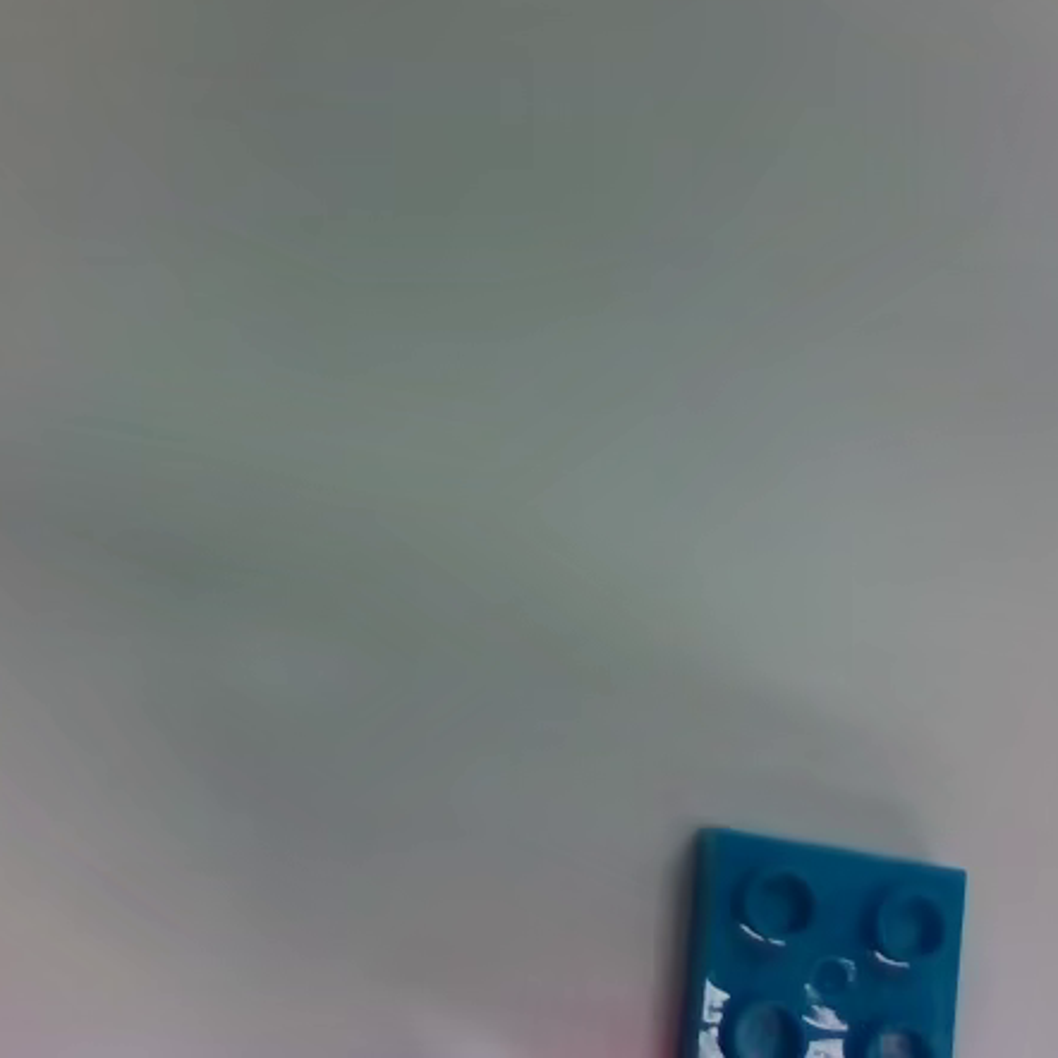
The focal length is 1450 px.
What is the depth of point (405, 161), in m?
0.213
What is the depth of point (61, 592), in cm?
19.8
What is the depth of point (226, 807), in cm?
19.2
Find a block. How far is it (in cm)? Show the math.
Position in the image: (827, 951)
Endpoints: (687, 941), (959, 961)
Apparent span = √((959 - 687)² + (961 - 941)²) = 273 px
True span ≈ 3.3 cm
Depth = focal length × true span / apparent span = 1450 × 3.3 / 273 = 17.5 cm
